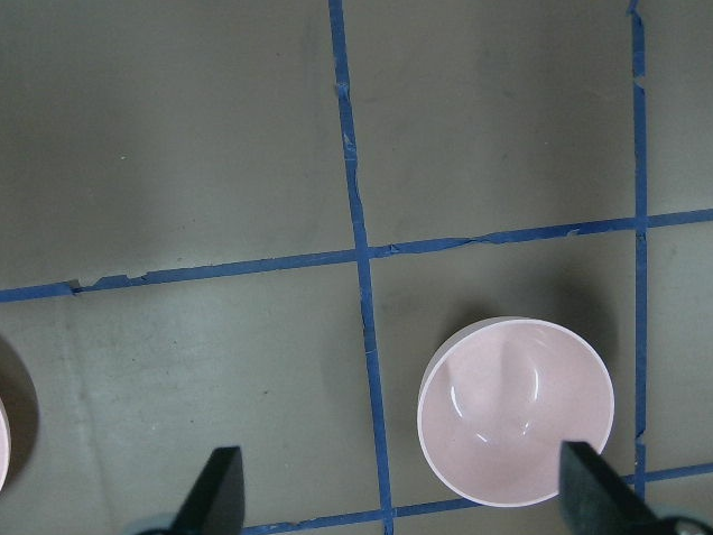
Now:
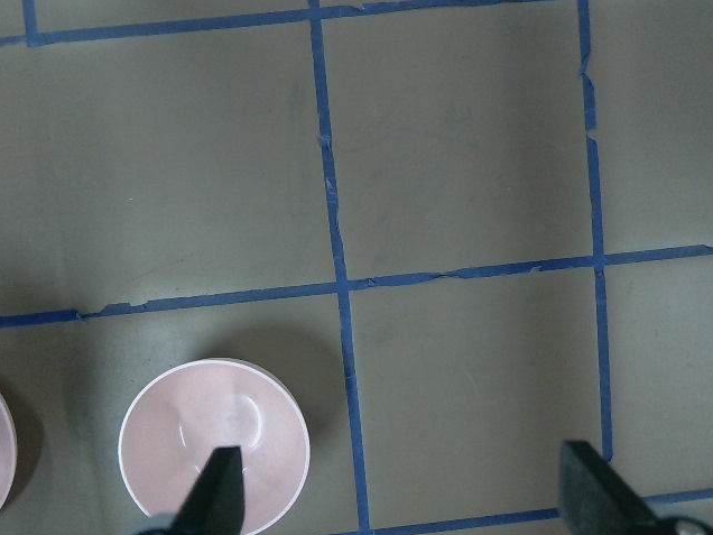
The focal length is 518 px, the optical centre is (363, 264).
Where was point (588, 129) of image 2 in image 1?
[635, 75]
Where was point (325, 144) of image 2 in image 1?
[342, 92]
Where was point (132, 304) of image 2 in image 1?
[130, 276]
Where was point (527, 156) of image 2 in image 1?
[567, 106]
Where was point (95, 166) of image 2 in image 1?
[80, 120]
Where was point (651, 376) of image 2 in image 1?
[690, 345]
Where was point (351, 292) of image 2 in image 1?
[372, 260]
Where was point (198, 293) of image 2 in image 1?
[203, 263]
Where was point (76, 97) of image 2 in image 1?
[54, 39]
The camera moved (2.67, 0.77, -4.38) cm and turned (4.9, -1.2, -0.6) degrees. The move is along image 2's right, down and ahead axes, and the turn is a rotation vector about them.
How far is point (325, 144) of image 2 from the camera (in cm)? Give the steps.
Match in image 1: (342, 92)
Lens distortion: small
With the camera's turn undone = (342, 92) rotated by (-4.9, 1.2, 0.6) degrees = (355, 140)
Shift in x = 355 − 325 = 30 px
Pixels from centre = 355 − 363 = -8 px
Depth = (focal length × move right − pixels from centre × move ahead) ÷ shift = (518 × 2.67 − (-8) × (-4.38)) ÷ 30 = (1383.06 − 35.04) ÷ 30 = 1348.02 ÷ 30 = 44.9 cm
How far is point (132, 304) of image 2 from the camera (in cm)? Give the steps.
Match in image 1: (130, 276)
Lens distortion: small
With the camera's turn undone = (130, 276) rotated by (-4.9, 1.2, 0.6) degrees = (141, 318)
Shift in y = 318 − 304 = 14 px
Pixels from centre = 318 − 264 = 54 px
Depth = (focal length × move down − pixels from centre × move ahead) ÷ shift = (518 × 0.77 − 54 × (-4.38)) ÷ 14 = (398.86 − (-236.52)) ÷ 14 = 635.38 ÷ 14 = 45.4 cm
